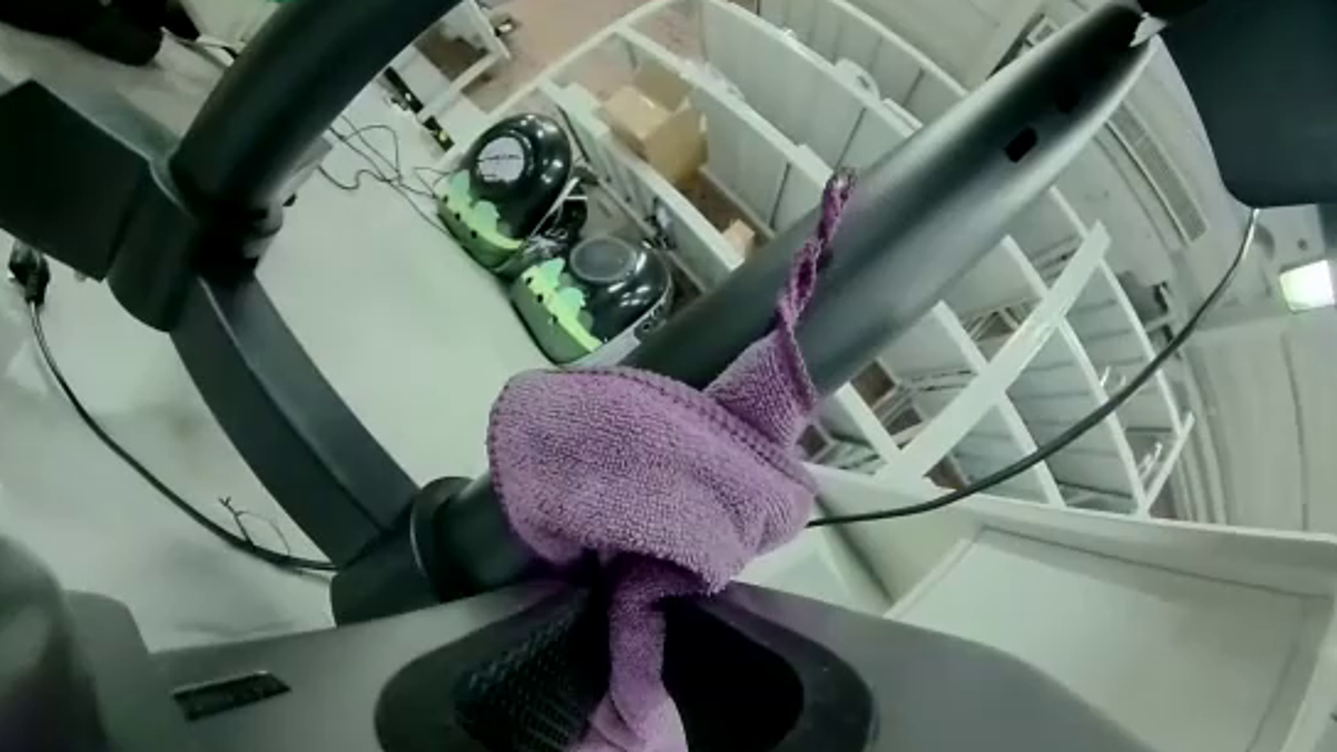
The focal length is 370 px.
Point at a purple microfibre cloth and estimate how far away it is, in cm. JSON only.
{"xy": [664, 480], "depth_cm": 8.7}
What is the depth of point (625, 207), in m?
1.763
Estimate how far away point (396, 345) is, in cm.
39.9
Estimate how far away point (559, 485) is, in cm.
9.0
